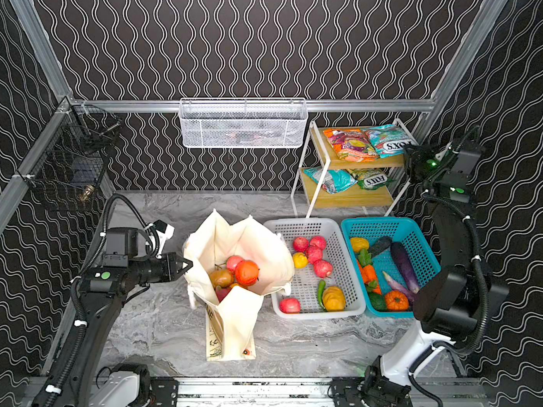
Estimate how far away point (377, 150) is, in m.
0.843
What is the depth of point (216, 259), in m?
0.994
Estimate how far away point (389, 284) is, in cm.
94.4
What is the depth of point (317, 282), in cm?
95.9
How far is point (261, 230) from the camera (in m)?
0.793
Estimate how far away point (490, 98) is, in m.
0.755
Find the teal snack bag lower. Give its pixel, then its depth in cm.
(331, 181), 101.0 cm
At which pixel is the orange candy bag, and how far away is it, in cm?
(352, 145), 83.2 cm
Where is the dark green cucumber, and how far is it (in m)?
(378, 246), 1.021 m
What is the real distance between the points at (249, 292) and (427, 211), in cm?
43.4
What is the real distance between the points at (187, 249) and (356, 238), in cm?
62.3
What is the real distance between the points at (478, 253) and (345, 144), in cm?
44.6
